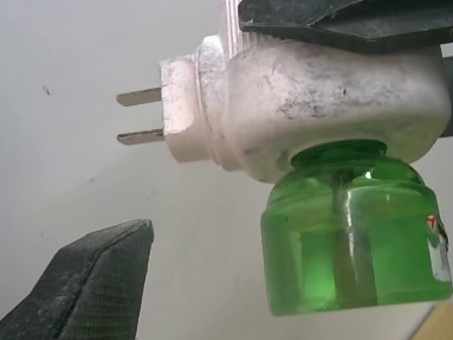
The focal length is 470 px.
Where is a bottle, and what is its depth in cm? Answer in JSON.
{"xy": [357, 226], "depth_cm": 9.8}
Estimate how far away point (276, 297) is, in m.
0.11
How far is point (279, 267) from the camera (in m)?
0.11
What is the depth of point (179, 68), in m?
0.12
